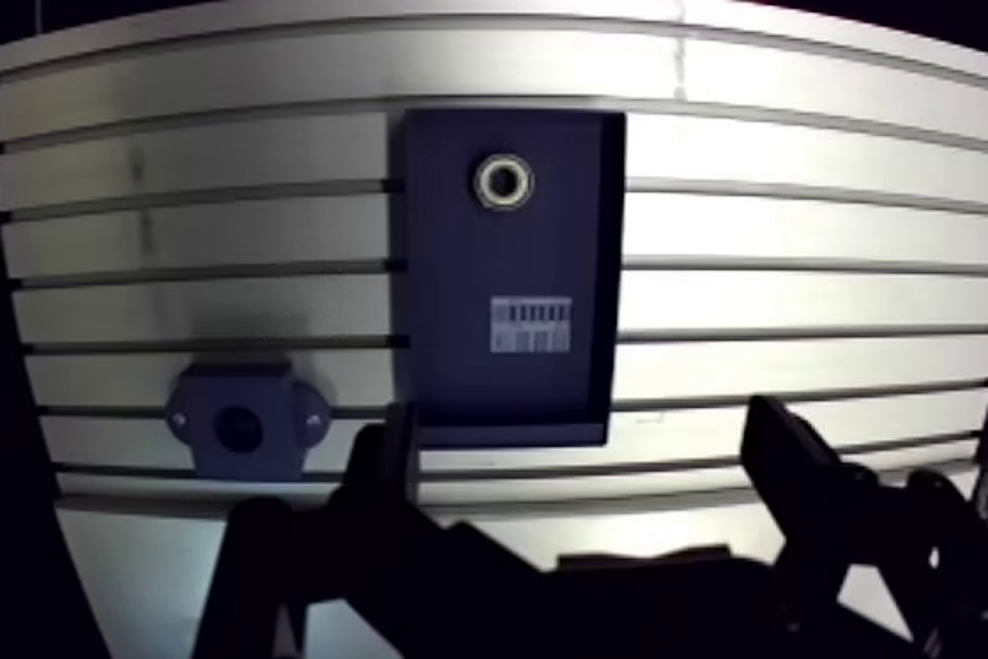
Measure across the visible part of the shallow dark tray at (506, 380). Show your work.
True size ~ 20.8 cm
Opposite edges: (507, 110), (507, 446)
Size in pixels = 446 - 110 = 336 px
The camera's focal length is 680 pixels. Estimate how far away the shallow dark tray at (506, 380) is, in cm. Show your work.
Depth = focal length * true size / size in pixels = 680 * 20.8 / 336 = 42.1 cm
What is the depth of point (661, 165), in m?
0.401
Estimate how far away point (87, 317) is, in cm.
42.5
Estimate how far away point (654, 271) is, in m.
0.426
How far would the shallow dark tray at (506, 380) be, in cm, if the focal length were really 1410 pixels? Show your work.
Depth = focal length * true size / size in pixels = 1410 * 20.8 / 336 = 87.3 cm
